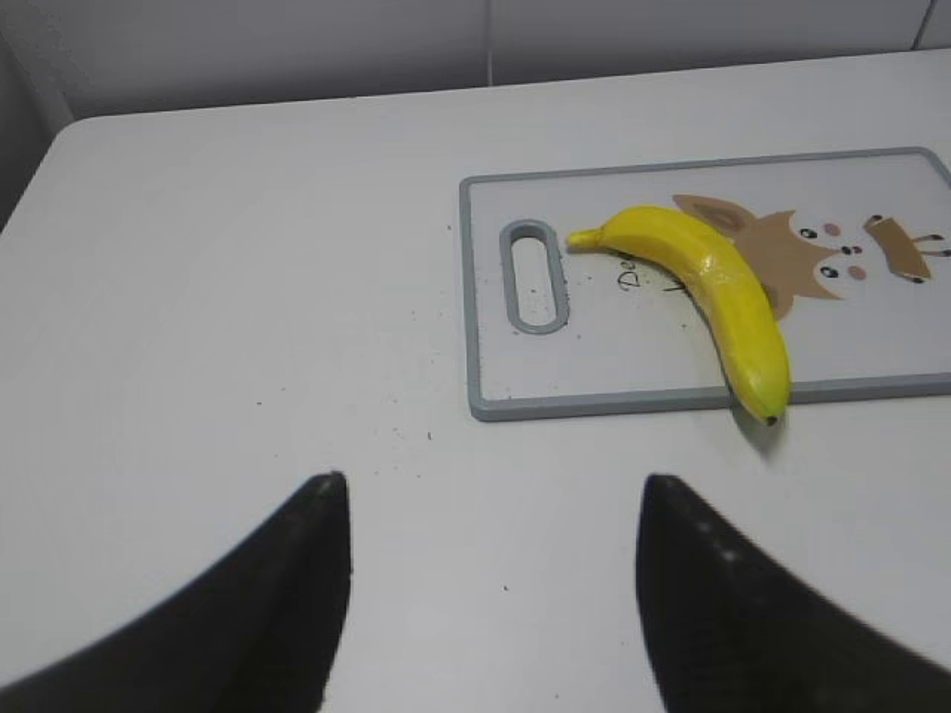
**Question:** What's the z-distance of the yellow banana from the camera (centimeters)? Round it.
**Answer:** 43

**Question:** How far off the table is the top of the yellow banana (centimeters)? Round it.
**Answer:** 4

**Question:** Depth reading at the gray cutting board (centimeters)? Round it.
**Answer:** 51

